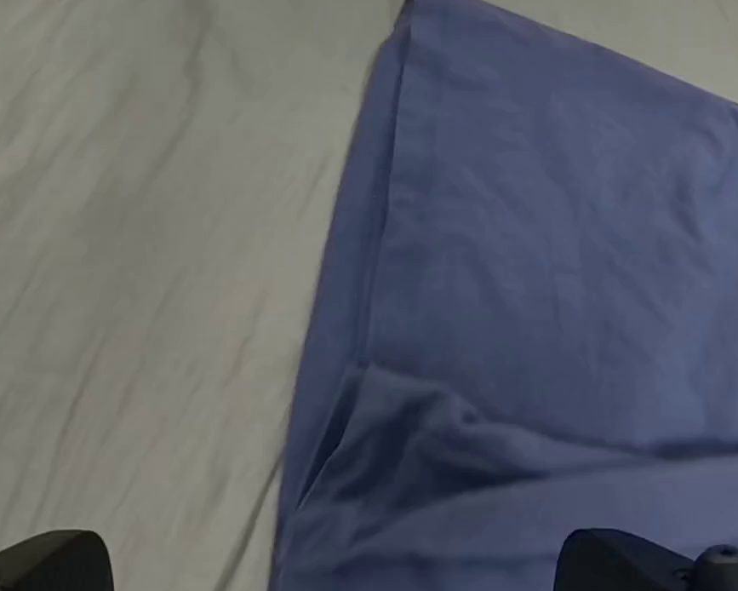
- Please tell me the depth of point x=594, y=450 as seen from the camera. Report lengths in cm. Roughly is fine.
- About 18 cm.
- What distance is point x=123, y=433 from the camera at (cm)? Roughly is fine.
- Maybe 16 cm.
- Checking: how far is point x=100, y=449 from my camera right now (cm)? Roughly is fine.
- The camera is 16 cm from point x=100, y=449.
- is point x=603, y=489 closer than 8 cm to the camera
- No
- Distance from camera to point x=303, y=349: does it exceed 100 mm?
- Yes
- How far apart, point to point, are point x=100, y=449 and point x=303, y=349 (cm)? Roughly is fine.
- Around 9 cm.
